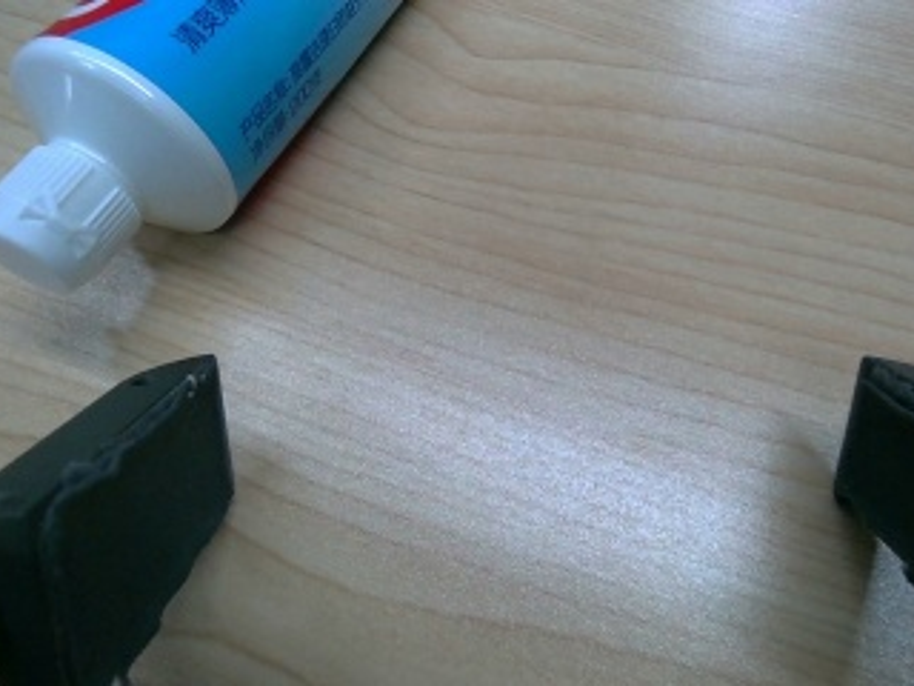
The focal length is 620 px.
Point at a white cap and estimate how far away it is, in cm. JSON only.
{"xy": [58, 215], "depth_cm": 8.9}
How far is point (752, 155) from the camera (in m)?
0.129
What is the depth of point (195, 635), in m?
0.090
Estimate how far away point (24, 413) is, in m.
0.105
